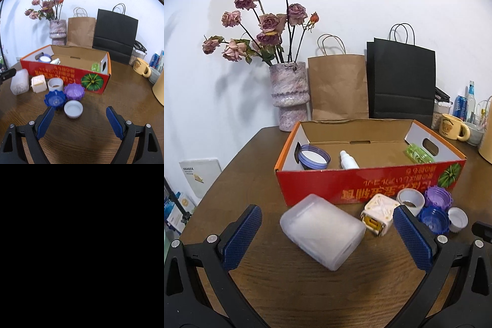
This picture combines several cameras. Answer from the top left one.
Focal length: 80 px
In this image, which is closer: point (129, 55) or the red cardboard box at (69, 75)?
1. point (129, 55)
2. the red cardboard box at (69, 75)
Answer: 2
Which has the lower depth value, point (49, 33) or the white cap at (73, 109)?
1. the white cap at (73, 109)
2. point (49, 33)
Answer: 1
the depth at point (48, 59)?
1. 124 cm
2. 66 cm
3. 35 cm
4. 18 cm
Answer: 3
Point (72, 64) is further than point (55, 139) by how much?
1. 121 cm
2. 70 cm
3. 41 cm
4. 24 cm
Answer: 4
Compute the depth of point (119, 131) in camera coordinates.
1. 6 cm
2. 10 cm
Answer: 1
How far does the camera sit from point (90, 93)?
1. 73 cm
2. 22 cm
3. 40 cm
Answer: 2
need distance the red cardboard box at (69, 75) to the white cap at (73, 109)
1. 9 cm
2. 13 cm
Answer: 1
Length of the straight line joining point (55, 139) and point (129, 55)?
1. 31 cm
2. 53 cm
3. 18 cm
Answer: 2
